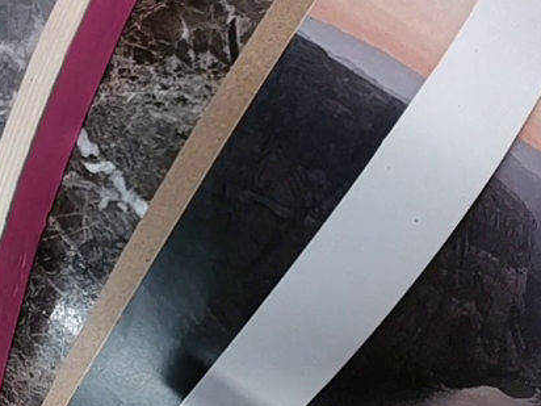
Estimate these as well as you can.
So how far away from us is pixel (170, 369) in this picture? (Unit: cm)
It's roughly 11.6 cm from the lens.
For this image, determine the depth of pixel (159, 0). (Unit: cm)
Depth: 13.0 cm.
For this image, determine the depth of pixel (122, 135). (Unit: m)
It's 0.131 m away.
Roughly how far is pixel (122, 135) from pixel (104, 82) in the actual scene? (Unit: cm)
I'd say 2.1 cm.
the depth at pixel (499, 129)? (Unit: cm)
About 9.7 cm.
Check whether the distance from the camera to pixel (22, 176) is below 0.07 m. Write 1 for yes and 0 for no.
0
